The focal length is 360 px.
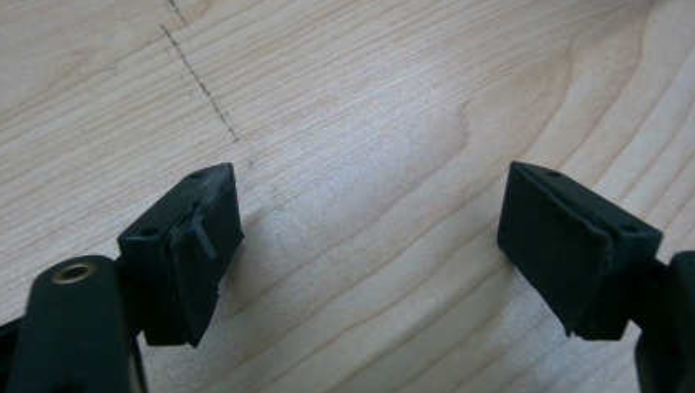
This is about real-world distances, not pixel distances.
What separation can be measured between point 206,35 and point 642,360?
6.35 inches

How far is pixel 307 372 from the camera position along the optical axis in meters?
0.09

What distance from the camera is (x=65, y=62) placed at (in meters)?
0.13

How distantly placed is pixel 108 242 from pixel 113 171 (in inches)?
0.96

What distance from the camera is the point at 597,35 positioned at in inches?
5.53

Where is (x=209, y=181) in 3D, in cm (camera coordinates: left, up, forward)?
(3.1, 0.3, 8.2)

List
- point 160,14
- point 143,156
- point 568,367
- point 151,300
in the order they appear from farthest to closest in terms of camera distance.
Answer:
point 160,14, point 143,156, point 568,367, point 151,300

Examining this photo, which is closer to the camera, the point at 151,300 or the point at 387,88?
the point at 151,300

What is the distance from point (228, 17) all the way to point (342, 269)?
11.2 centimetres

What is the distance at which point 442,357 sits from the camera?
9.3 cm

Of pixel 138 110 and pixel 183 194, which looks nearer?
pixel 183 194

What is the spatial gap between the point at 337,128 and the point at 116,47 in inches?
3.67

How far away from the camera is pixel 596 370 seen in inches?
3.60

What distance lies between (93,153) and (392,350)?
0.11 meters

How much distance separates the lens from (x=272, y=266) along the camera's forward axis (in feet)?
0.34

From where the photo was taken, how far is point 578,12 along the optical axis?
146mm

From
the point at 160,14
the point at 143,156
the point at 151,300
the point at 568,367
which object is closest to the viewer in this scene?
the point at 151,300

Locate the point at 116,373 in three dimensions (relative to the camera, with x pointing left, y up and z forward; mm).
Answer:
(29, -22, 45)

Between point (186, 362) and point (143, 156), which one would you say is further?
point (143, 156)

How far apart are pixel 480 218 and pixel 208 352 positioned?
0.279 feet

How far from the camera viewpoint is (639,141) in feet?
0.40

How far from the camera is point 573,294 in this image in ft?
0.24

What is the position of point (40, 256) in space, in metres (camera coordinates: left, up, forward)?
(0.090, -0.017, 0.104)
